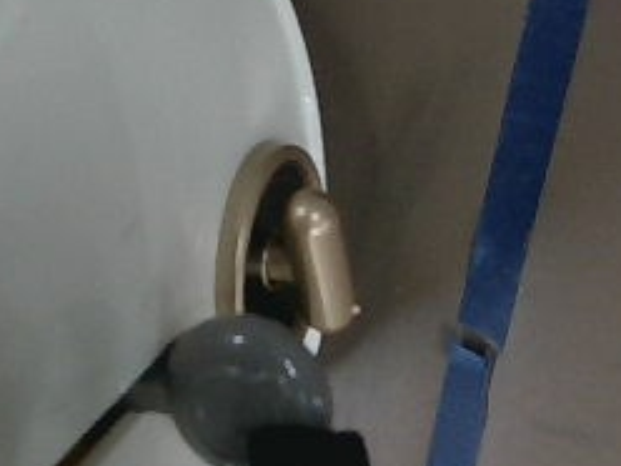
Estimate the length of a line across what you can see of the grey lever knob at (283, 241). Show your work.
Physical size ≈ 2.1 cm
Endpoints: (221, 235), (345, 247)
Size in the image = √((345 - 221)² + (247 - 235)²) = 125 px
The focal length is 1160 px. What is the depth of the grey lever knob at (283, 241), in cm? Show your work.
Distance from the camera = focal length · physical size / size in the image = 1160 · 2.1 / 125 = 19.5 cm
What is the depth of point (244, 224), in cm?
18.4
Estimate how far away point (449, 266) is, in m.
0.227
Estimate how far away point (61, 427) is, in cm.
15.1
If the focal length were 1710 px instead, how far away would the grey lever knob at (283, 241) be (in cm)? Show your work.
Distance from the camera = focal length · physical size / size in the image = 1710 · 2.1 / 125 = 28.7 cm
